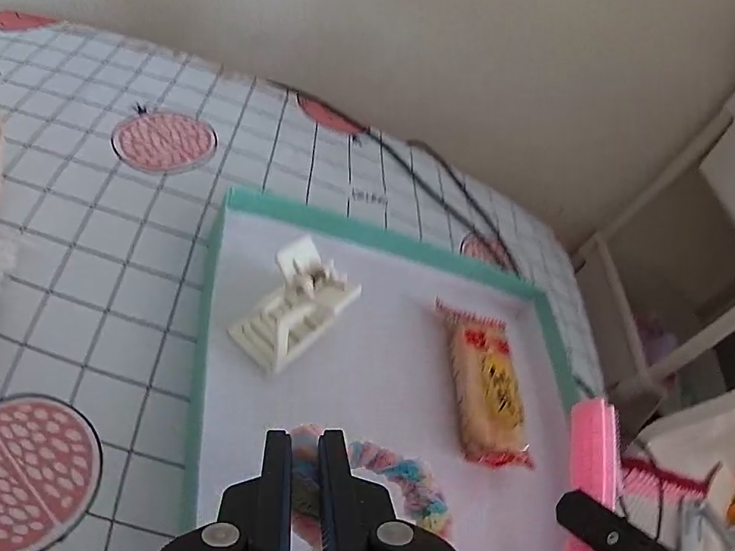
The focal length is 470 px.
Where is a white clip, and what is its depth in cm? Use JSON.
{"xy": [291, 303], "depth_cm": 19.1}
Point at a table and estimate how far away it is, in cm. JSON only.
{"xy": [118, 275], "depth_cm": 20.9}
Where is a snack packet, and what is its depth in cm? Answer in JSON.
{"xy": [490, 396], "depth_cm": 22.3}
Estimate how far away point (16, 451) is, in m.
0.15
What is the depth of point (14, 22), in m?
0.28
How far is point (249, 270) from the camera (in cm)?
23.6
